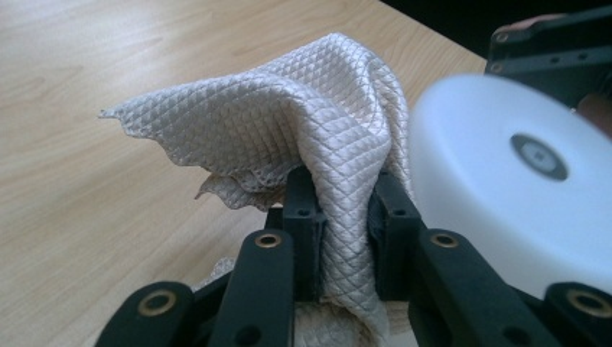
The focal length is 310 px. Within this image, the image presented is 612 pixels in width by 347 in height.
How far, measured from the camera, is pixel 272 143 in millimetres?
99

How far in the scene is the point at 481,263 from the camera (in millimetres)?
61

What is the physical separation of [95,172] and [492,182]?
20.3cm

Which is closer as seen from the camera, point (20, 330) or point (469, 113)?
point (469, 113)

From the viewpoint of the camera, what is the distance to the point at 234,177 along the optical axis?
0.122 meters

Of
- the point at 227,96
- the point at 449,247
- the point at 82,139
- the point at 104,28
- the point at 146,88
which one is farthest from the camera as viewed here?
the point at 104,28

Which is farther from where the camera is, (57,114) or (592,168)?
(57,114)

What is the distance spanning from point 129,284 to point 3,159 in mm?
106

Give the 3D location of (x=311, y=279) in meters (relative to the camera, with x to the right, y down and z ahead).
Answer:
(0.001, 0.026, 0.076)

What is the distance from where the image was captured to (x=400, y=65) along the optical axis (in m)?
0.354

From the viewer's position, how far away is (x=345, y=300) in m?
0.080

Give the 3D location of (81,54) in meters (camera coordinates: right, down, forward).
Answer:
(-0.174, -0.092, 0.240)

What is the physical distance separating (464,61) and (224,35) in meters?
0.302

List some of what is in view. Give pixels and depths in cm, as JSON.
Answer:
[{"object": "bunched quilted cloth", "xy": [289, 123], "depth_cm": 9.1}]

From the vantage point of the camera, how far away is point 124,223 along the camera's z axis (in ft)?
0.565

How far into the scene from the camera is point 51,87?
21.5 centimetres

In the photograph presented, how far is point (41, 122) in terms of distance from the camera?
0.197 meters

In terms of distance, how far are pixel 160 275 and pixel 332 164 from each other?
0.127m
